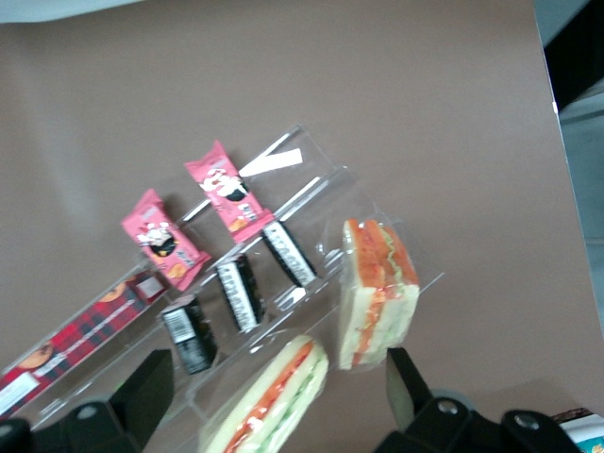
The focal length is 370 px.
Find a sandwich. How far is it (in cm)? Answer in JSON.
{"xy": [380, 283], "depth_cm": 27.8}
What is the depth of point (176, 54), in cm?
50.6
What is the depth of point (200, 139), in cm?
51.1
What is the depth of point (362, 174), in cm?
52.3
